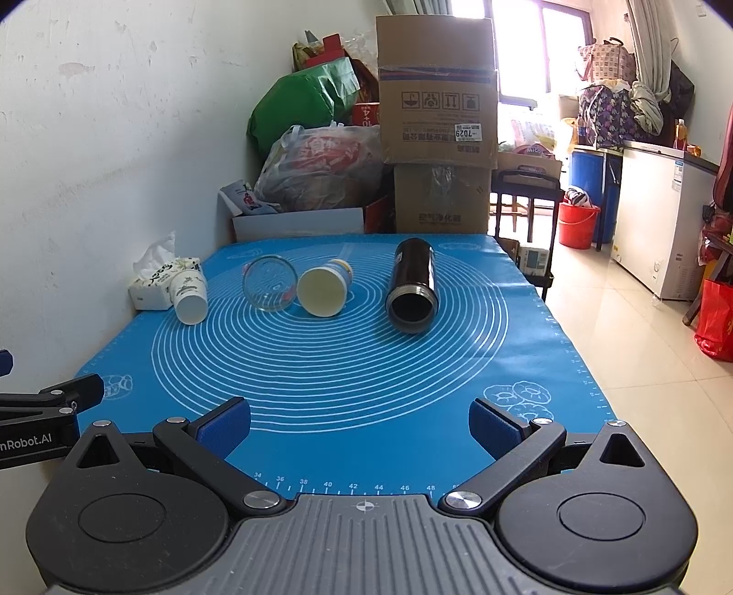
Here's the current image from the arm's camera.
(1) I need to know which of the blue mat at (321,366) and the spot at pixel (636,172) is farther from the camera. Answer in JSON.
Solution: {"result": "spot at pixel (636,172)"}
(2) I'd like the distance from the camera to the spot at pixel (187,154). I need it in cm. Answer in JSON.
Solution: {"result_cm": 64.6}
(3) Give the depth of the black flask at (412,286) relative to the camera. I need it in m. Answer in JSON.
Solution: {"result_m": 0.396}
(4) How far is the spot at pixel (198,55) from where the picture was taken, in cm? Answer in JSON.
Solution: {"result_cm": 58.6}
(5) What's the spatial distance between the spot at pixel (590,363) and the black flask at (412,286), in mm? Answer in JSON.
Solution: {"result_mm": 1002}
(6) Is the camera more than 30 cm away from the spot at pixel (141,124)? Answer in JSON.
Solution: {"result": true}
